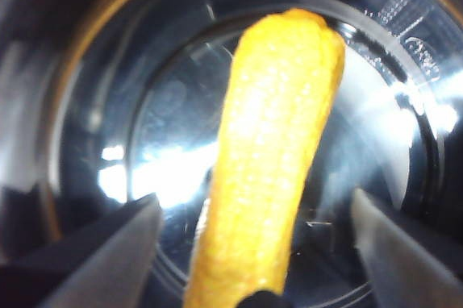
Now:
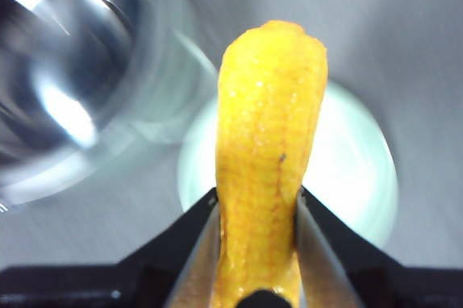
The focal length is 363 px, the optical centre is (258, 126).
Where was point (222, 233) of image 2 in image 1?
moved
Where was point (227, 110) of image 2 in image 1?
moved
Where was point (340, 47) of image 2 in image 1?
out of view
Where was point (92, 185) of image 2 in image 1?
out of view
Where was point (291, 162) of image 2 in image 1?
moved
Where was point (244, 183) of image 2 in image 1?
moved
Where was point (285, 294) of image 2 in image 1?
moved
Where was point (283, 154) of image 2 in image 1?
moved
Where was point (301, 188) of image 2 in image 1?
moved
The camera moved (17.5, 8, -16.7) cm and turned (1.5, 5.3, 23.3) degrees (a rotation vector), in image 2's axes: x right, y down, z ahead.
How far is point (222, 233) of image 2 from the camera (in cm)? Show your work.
Same point in image 1: it moved, so can't triangulate
Estimated depth ≈ 11.9 cm
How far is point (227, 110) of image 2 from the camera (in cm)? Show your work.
Same point in image 1: it moved, so can't triangulate
Estimated depth ≈ 11.3 cm
